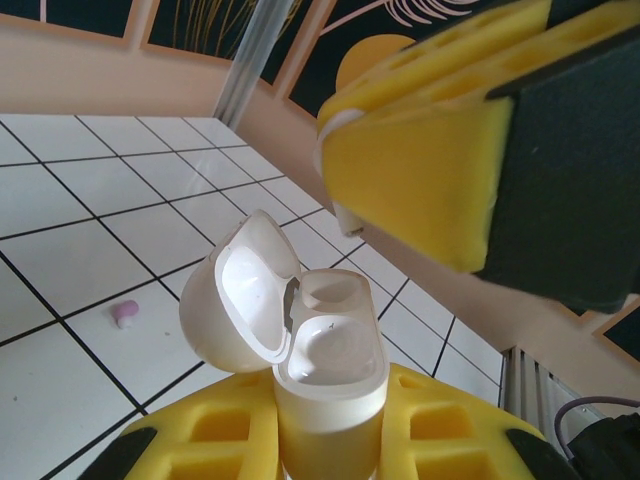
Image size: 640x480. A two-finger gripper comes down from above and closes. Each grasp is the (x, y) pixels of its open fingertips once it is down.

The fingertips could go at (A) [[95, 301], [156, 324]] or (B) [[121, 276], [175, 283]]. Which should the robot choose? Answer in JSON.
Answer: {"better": "A", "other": "misses"}

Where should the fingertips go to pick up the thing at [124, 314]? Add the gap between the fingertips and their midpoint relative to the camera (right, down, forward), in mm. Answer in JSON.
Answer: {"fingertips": [[101, 315], [149, 318]], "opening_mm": 40, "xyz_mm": [-170, 66, 348]}

